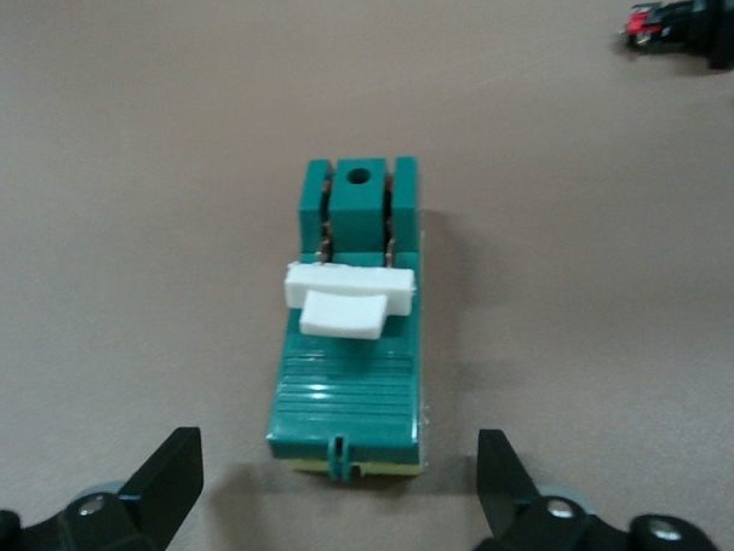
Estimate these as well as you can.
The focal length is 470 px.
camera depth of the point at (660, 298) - 17.9 centimetres.
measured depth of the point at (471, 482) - 14.4 centimetres.
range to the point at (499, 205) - 21.6 centimetres.
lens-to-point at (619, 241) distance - 19.7 centimetres.
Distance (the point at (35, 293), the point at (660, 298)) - 26.7 centimetres.
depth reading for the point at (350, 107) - 27.8 centimetres.
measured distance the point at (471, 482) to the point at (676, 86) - 24.9 centimetres.
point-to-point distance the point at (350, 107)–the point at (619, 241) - 16.5 centimetres.
